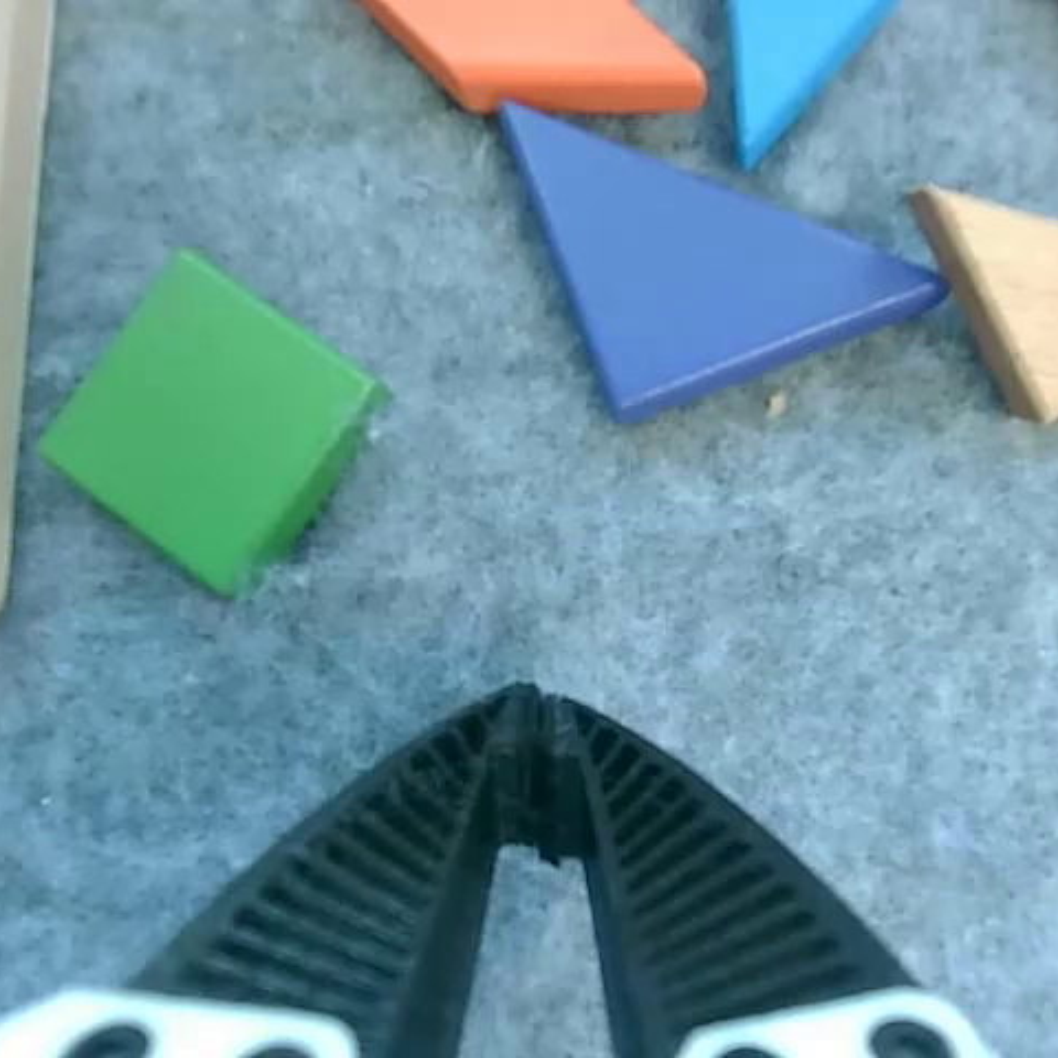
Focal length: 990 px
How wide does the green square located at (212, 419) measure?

3.6 centimetres.

